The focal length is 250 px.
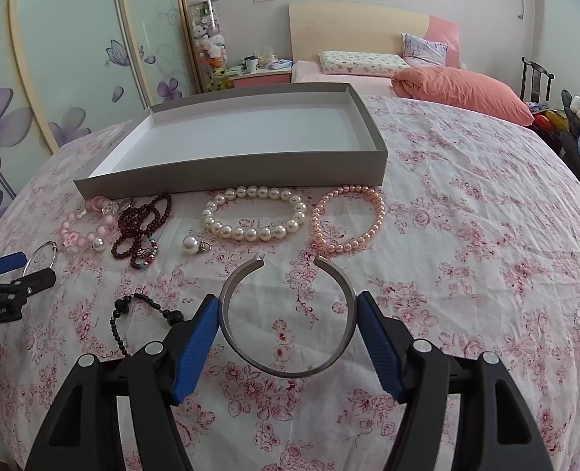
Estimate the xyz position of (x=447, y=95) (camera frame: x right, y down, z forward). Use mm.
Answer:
(682, -604, 807)

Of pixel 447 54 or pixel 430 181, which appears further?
pixel 447 54

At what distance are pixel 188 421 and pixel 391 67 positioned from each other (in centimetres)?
193.2

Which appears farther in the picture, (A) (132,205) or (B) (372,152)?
(A) (132,205)

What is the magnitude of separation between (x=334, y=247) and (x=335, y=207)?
4.0 cm

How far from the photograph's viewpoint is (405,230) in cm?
16.9

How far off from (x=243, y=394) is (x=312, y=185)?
160 millimetres

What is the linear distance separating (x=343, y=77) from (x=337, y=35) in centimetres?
60.0

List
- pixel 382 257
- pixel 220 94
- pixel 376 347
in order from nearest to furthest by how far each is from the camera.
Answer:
pixel 376 347 → pixel 382 257 → pixel 220 94

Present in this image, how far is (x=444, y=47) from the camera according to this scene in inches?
54.46

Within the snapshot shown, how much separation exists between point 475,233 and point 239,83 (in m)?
1.981

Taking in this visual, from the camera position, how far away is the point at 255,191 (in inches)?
7.89

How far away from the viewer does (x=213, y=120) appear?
0.320 m

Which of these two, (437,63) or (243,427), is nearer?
(243,427)

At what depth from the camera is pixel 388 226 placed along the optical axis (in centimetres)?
17.3

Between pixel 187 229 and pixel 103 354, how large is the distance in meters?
0.116

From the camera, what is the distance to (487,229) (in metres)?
0.161

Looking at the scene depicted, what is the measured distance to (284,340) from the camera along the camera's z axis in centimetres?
12.6

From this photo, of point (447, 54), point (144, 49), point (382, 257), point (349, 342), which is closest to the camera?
point (349, 342)

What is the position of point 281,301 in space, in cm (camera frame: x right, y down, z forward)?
(-0.5, 3.8, 14.2)

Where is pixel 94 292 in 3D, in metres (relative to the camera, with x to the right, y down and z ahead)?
(-0.153, 0.045, 0.151)

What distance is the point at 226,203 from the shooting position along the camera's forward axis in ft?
0.665

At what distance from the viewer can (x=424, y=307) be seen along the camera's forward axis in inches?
5.10
